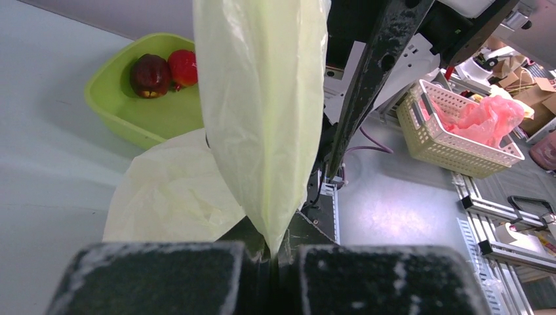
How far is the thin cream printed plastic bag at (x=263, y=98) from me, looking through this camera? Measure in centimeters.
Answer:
Around 8.1 centimeters.
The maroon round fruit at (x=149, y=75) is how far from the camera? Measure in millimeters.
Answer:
It's about 536 millimeters away.
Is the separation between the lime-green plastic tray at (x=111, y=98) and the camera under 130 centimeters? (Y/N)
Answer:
Y
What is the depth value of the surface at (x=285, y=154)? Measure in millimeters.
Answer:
Around 85 millimeters.
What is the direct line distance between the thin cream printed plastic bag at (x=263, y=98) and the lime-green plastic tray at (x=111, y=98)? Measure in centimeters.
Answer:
approx 54.2 centimeters
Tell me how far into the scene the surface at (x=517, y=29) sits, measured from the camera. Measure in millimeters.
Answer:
769 millimeters or so.
